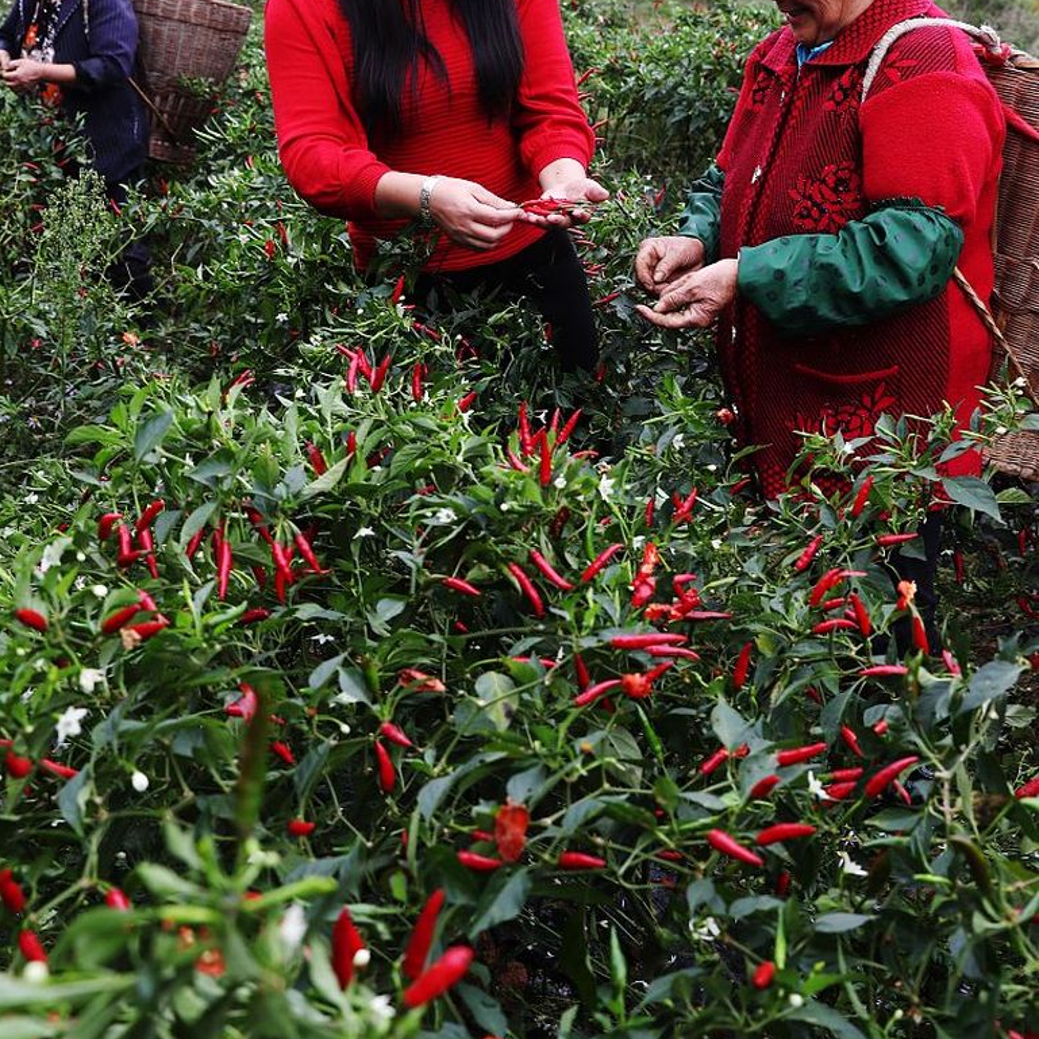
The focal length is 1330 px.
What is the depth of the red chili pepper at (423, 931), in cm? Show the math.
Edges: (435, 890), (408, 983)
Real size ≈ 6.0 cm
Size in pixels = sqrt((435 - 408)^2 + (983 - 890)^2) = 97 px
Distance = focal length * real size / size in pixels = 1330 * 6.0 / 97 = 82.3 cm
